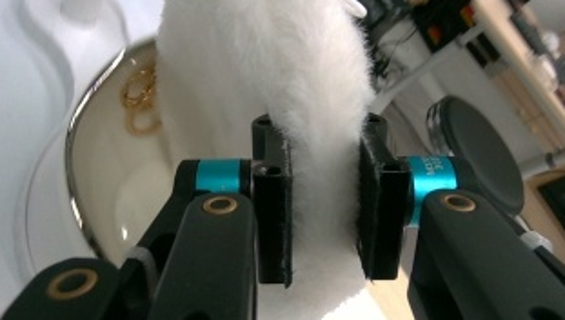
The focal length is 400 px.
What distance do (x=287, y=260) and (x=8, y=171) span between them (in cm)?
16.9

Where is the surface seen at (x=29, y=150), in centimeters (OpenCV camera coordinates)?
(-12.9, -0.5, 20.1)

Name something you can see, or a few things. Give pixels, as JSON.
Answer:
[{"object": "bowl", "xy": [95, 188]}]

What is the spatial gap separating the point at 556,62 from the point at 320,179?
140.2cm

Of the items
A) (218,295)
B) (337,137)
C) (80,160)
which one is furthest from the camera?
(80,160)

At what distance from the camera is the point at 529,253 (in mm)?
60

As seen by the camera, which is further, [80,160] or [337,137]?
[80,160]

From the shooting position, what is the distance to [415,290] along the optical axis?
0.264 ft

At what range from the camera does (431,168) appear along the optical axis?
0.087 m

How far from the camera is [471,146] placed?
0.861 m

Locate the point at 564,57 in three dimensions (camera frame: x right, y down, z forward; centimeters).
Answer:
(93.1, -33.9, 129.6)

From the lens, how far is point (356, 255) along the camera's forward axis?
105 mm

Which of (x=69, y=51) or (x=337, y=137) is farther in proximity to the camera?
(x=69, y=51)

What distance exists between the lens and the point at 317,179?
0.325 ft

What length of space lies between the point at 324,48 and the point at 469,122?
0.923 metres

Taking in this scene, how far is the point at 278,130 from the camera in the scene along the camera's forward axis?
102mm

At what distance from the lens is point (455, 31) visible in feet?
7.615

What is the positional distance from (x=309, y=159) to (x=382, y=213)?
23 mm
